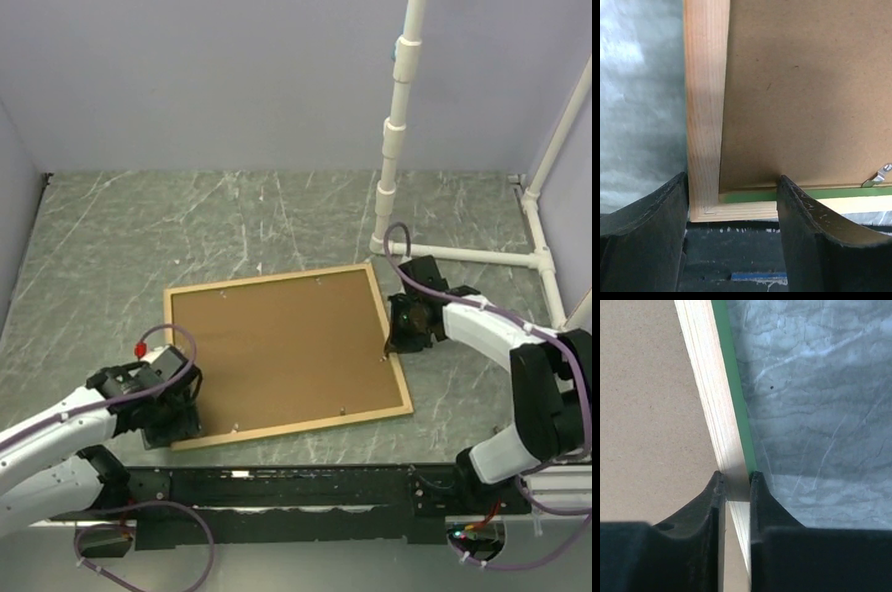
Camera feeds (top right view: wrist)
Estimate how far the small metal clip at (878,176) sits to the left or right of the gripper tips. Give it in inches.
Right by 3.7 inches
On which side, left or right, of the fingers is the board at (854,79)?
Right
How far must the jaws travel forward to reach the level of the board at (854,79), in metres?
Approximately 0.030 metres
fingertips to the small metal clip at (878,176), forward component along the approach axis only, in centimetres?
Approximately 1.6 centimetres
